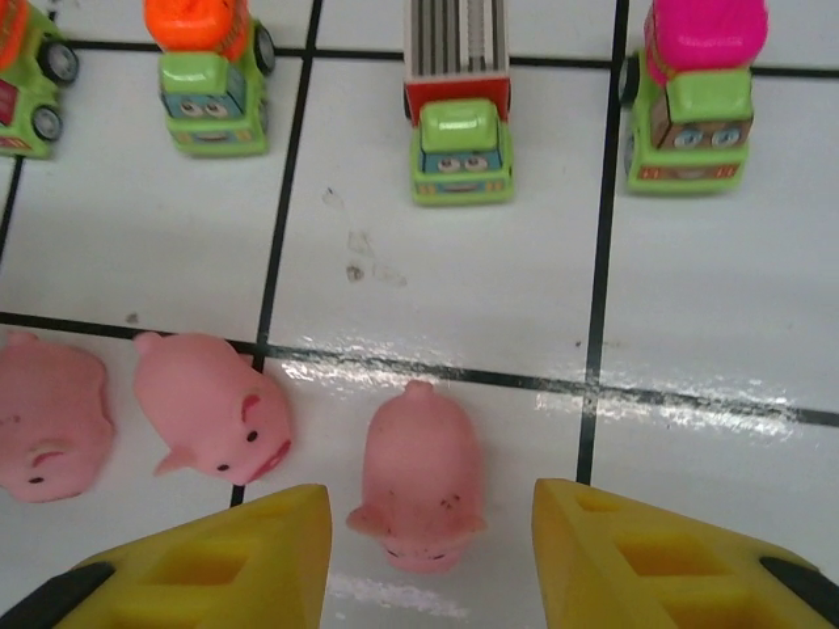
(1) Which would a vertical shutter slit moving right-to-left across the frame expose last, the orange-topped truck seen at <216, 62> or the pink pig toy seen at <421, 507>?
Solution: The orange-topped truck
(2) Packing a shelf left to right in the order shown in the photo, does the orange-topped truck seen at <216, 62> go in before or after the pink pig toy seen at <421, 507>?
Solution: Before
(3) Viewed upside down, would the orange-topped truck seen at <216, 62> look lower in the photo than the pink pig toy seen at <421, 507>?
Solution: Yes
